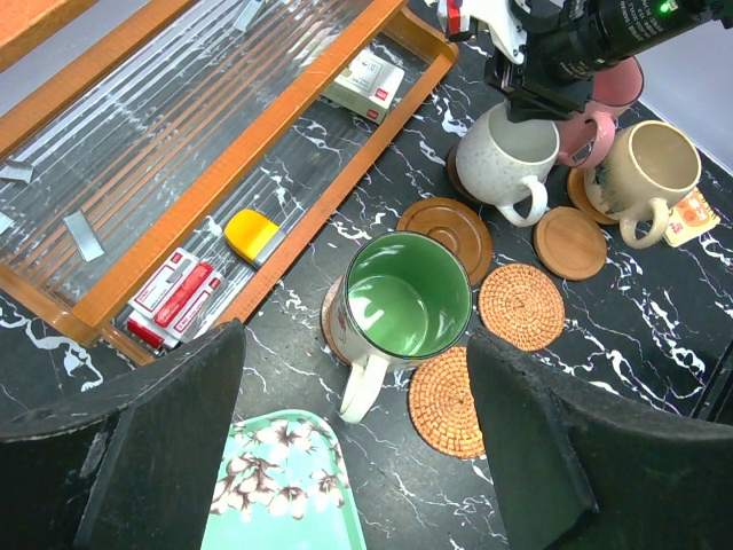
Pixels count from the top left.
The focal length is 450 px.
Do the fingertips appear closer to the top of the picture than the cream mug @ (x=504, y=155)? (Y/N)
N
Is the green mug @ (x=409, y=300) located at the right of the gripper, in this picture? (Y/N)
Y
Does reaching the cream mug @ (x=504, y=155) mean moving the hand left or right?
Right
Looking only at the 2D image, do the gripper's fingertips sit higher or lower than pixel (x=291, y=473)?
Higher
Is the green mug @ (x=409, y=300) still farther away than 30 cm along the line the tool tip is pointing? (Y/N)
N
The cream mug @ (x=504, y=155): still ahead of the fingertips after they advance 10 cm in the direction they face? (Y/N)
Y
